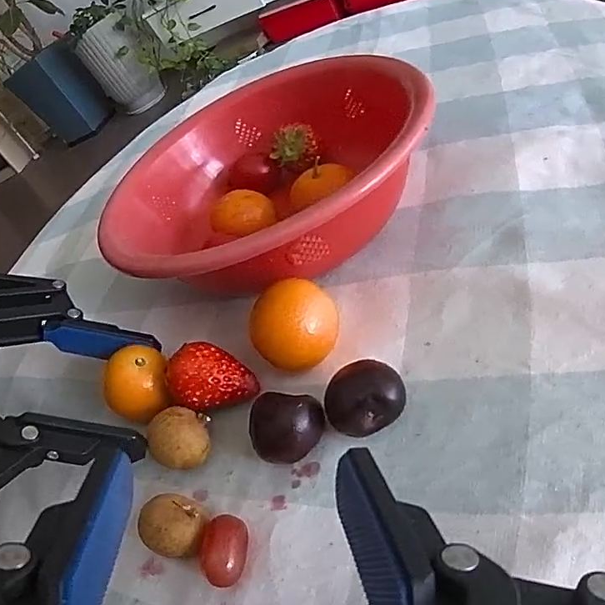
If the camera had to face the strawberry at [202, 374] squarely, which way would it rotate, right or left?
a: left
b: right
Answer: a
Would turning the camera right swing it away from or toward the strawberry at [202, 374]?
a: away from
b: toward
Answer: a
